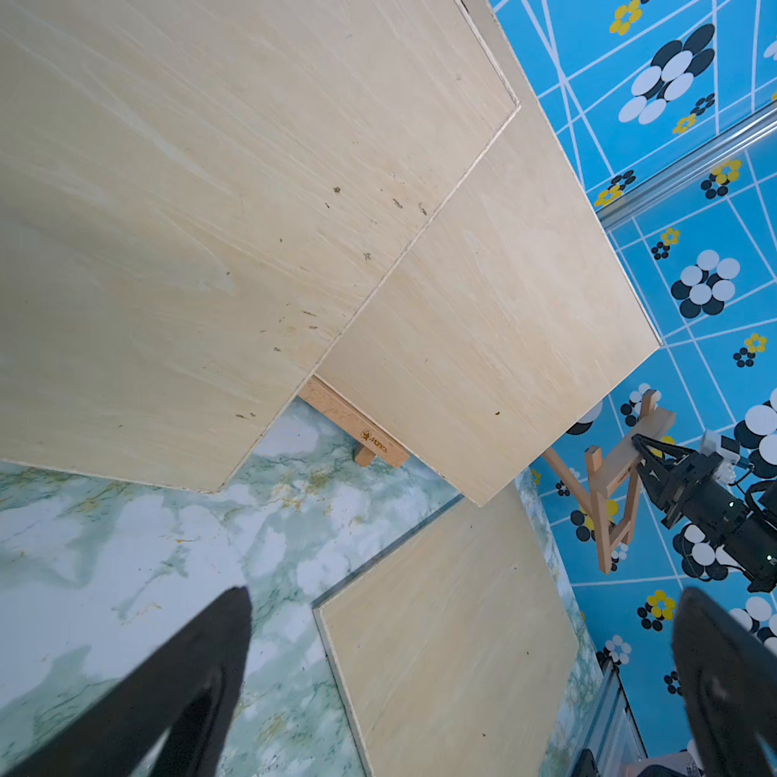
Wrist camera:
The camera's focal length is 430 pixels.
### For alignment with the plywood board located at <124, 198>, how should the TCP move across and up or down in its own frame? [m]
0.134 m left, 0.065 m up

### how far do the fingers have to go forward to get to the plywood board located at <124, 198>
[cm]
12.4 cm

